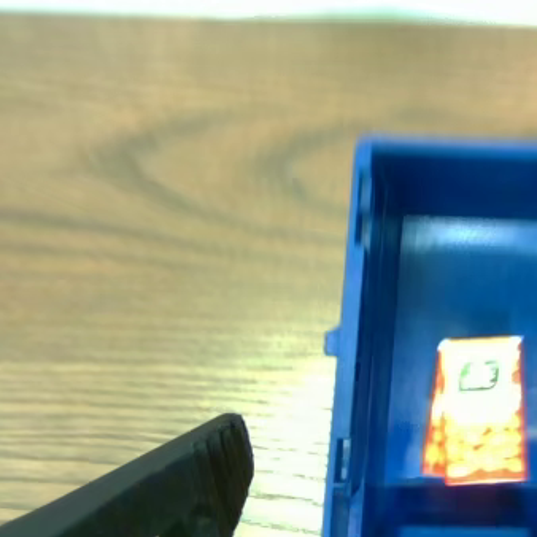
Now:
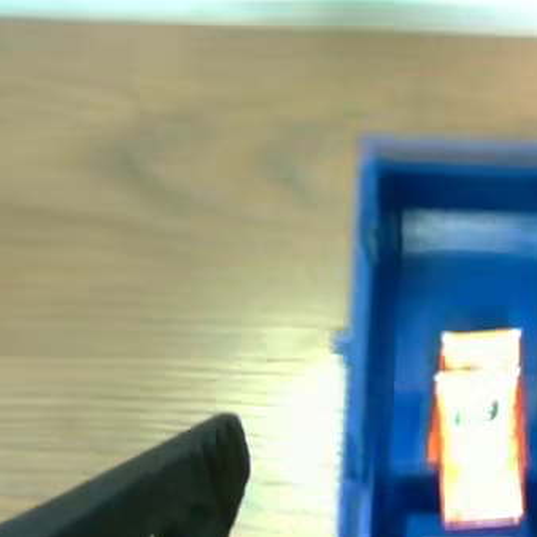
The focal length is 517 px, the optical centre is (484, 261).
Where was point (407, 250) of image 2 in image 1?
[406, 252]
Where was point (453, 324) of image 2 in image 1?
[453, 332]
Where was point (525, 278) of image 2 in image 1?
[527, 282]
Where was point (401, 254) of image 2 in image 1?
[399, 258]
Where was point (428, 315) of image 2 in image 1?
[427, 322]
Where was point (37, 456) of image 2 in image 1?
[29, 465]
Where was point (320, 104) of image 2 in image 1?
[319, 107]
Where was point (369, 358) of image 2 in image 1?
[360, 358]
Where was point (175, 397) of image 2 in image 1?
[170, 405]
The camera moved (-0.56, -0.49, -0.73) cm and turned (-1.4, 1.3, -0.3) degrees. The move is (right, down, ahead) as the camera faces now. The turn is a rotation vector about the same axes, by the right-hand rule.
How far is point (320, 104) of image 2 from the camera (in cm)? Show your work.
Same point in image 1: (319, 107)
Lens distortion: small
Corrected for the turn = (319, 107) rotated by (1.4, -1.3, 0.3) degrees = (306, 91)
Disparity in x = 306 - 320 = -14 px
Pixels from centre = 306 - 484 = -178 px
Depth = (focal length * move right - pixels from centre * move ahead) / disparity = (517 * (-0.56) - (-178) * (-0.73)) / (-14) = (-289.52 - 129.94) / (-14) = -419.46 / (-14) = 30.0 cm
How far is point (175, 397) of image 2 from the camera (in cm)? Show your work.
Same point in image 1: (170, 405)
Lens distortion: small
Corrected for the turn = (170, 405) rotated by (1.4, -1.3, 0.3) degrees = (155, 392)
Disparity in x = 155 - 175 = -20 px
Pixels from centre = 155 - 484 = -329 px
Depth = (focal length * move right - pixels from centre * move ahead) / disparity = (517 * (-0.56) - (-329) * (-0.73)) / (-20) = (-289.52 - 240.17) / (-20) = -529.69 / (-20) = 26.5 cm
